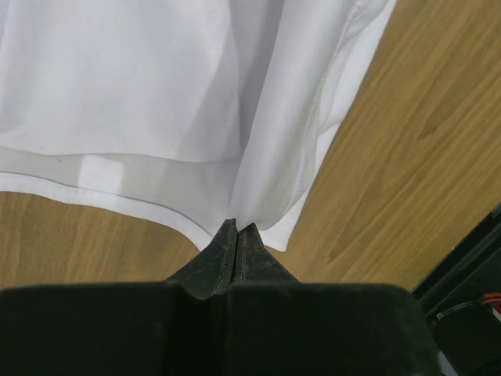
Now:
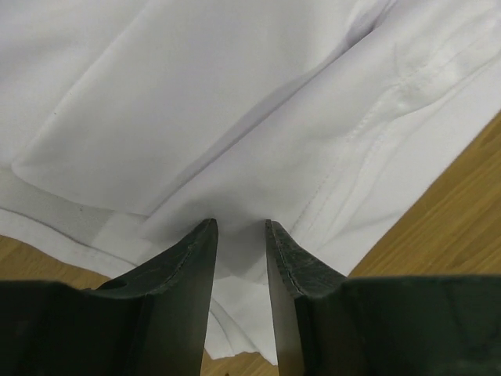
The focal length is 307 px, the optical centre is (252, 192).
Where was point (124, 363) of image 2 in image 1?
on the gripper
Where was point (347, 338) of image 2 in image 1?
on the gripper
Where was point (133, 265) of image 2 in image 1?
[119, 191]
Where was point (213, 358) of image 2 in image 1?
hidden
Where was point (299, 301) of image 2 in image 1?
on the gripper
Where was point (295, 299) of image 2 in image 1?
on the gripper
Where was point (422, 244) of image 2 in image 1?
[379, 117]
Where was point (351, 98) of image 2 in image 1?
out of view
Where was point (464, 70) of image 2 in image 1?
out of view
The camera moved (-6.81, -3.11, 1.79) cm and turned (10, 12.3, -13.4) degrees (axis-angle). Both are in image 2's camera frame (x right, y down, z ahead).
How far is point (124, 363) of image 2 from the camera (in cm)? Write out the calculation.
Same point in image 1: it moves with the camera, so can't triangulate
Depth by eye ≈ 5.7 cm
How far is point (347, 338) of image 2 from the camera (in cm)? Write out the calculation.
Same point in image 1: it moves with the camera, so can't triangulate
Depth by eye ≈ 4.2 cm
